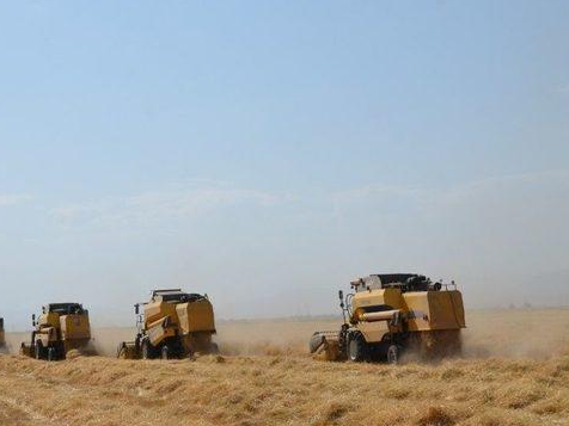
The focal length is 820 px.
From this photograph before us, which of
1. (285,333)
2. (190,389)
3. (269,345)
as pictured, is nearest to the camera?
(190,389)

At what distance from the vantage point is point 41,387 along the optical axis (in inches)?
977

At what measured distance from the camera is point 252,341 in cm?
4275

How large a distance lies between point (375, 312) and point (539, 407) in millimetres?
13007

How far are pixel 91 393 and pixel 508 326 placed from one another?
35784mm

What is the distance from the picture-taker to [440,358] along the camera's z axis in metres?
25.8

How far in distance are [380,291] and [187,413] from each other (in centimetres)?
1149

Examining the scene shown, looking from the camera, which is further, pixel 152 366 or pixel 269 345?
pixel 269 345

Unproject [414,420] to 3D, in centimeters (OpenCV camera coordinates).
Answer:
(222, 357, 1412)

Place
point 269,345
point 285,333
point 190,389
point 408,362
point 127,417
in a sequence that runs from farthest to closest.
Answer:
point 285,333 → point 269,345 → point 408,362 → point 190,389 → point 127,417

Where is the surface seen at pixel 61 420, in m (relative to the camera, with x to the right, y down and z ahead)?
(-4.94, 4.62, 17.97)

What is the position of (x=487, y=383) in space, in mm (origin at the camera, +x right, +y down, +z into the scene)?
(4369, 3692, 17830)

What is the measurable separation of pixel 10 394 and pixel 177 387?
18.5 ft

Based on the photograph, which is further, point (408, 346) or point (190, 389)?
point (408, 346)

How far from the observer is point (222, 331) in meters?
62.1

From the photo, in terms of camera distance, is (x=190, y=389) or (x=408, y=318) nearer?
(x=190, y=389)

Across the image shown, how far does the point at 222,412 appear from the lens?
1722 cm

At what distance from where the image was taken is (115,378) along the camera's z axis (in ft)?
85.7

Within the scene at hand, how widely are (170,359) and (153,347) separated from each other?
6.79 ft

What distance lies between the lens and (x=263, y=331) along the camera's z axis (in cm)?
6730

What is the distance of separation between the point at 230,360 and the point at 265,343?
10.6 meters

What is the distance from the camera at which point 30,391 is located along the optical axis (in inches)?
923

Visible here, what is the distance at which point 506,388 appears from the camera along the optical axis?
16.2 m
